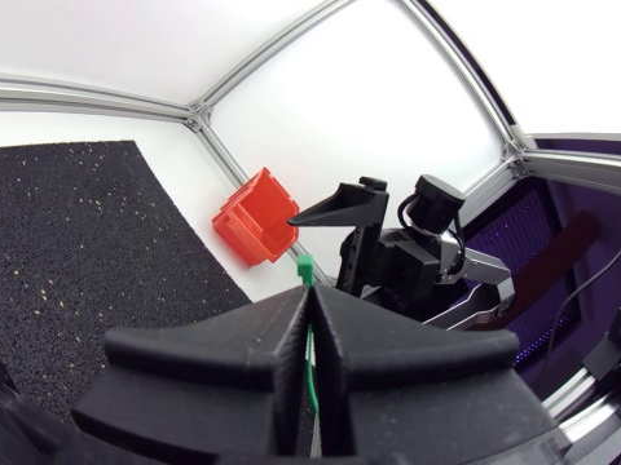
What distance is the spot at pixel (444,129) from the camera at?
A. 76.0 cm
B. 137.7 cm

A

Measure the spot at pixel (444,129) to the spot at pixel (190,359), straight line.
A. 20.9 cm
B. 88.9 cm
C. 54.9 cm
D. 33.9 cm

B

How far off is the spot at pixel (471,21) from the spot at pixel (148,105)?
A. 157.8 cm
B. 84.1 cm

B

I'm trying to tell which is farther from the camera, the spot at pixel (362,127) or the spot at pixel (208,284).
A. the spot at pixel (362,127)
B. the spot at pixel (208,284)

A

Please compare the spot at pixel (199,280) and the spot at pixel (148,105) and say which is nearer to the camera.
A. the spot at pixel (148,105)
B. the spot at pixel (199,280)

B

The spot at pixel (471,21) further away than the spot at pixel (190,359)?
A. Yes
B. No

A

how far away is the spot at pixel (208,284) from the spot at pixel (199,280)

1.9 cm

